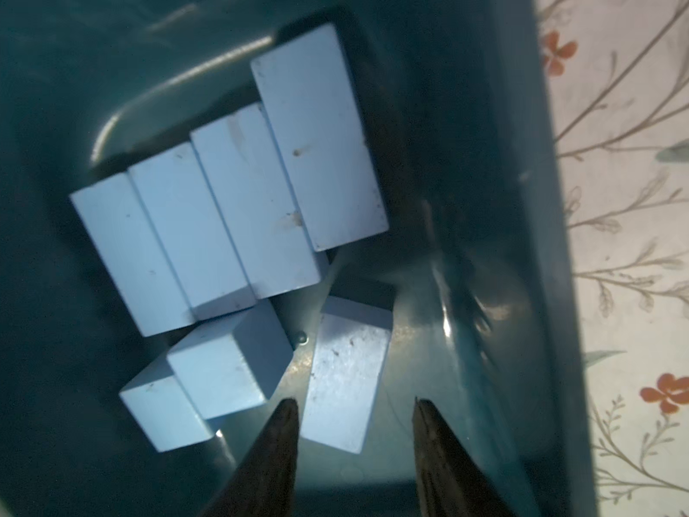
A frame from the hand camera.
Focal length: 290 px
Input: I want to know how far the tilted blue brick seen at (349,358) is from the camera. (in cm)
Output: 11.2 cm
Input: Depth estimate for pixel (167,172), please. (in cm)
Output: 10.5 cm
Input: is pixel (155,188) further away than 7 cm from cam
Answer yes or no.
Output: yes
